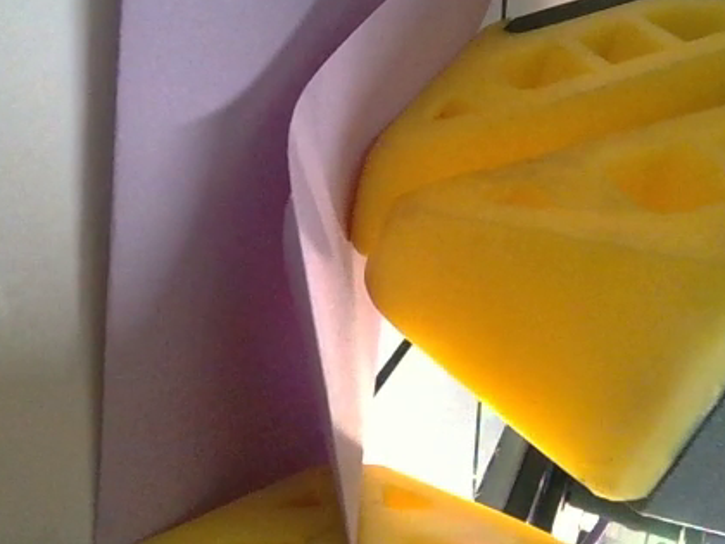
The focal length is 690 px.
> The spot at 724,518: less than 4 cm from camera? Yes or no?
No
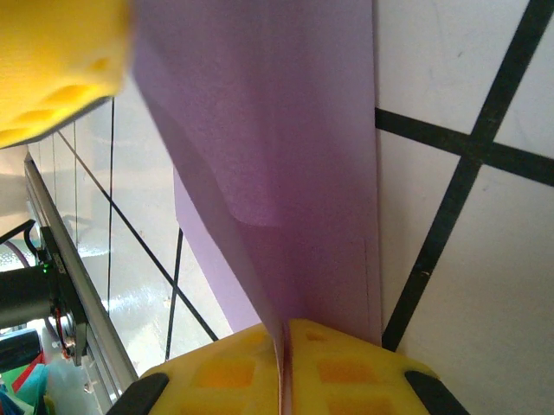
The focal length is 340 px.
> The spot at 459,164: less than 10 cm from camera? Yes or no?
Yes
